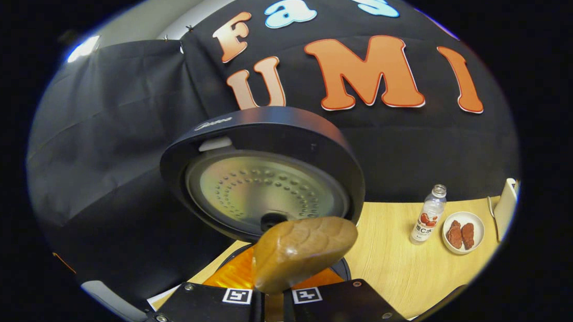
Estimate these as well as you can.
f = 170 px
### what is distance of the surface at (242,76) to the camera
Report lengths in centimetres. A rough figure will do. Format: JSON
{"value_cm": 58}

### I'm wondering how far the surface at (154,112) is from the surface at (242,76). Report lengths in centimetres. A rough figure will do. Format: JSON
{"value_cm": 50}

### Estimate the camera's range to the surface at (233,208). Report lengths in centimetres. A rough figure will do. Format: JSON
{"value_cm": 18}

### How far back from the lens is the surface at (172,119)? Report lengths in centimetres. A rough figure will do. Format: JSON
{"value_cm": 64}

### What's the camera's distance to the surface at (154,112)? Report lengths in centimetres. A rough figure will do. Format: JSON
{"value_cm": 62}

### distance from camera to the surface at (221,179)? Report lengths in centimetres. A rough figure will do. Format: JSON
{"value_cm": 15}

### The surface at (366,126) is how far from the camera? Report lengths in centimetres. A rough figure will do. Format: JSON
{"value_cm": 50}

